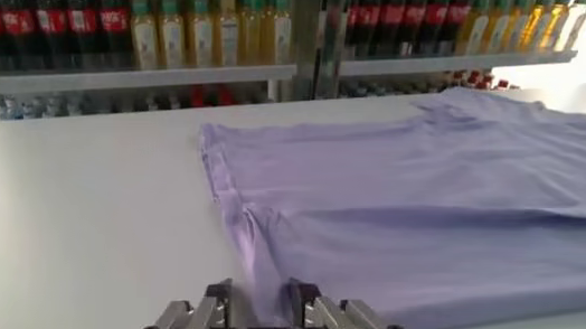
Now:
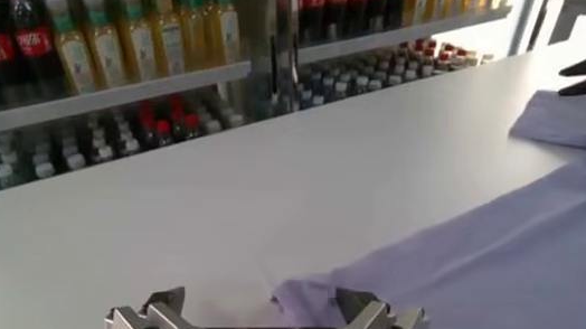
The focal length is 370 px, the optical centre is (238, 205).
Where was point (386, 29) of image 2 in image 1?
[436, 55]
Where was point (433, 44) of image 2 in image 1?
[488, 78]
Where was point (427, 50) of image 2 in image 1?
[480, 84]
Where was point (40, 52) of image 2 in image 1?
[117, 28]
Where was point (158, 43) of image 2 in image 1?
[216, 36]
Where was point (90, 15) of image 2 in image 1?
[163, 4]
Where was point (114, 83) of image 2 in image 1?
[173, 65]
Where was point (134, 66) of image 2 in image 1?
[193, 53]
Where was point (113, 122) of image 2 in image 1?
[167, 101]
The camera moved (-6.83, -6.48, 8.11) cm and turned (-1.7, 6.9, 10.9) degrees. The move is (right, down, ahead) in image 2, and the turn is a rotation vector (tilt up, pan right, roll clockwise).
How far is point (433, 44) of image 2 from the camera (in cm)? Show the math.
In image 1: (488, 78)
Lens distortion: small
Corrected for the turn = (488, 78) rotated by (1.7, -6.9, -10.9) degrees = (403, 36)
Parallax in x = 403 − 433 = -30 px
Pixels from centre = 403 − 238 = 165 px
Depth = (focal length × move right − pixels from centre × move ahead) ÷ parallax = (370 × (-6.83) − 165 × 8.11) ÷ (-30) = (-2527.1 − 1338.15) ÷ (-30) = -3865.25 ÷ (-30) = 128.8 cm
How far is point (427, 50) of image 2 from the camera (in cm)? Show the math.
In image 1: (480, 84)
Lens distortion: small
Corrected for the turn = (480, 84) rotated by (1.7, -6.9, -10.9) degrees = (397, 42)
Parallax in x = 397 − 427 = -30 px
Pixels from centre = 397 − 238 = 159 px
Depth = (focal length × move right − pixels from centre × move ahead) ÷ parallax = (370 × (-6.83) − 159 × 8.11) ÷ (-30) = (-2527.1 − 1289.49) ÷ (-30) = -3816.59 ÷ (-30) = 127.2 cm
